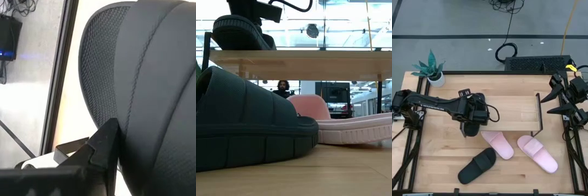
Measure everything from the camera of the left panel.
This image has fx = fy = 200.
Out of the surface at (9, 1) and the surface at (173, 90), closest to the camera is the surface at (173, 90).
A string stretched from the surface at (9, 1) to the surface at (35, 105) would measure 1.26 meters.
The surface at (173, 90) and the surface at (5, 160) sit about 3.07 meters from each other.
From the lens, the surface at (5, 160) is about 2.76 meters away.
